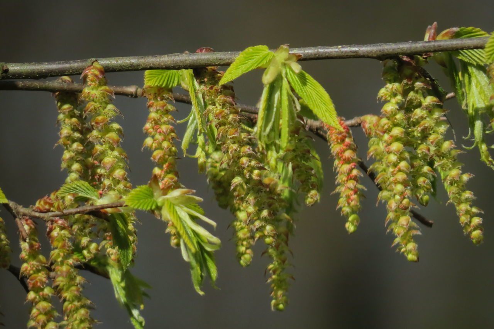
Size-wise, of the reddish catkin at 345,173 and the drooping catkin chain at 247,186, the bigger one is the drooping catkin chain.
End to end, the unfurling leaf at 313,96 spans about 2 cm.
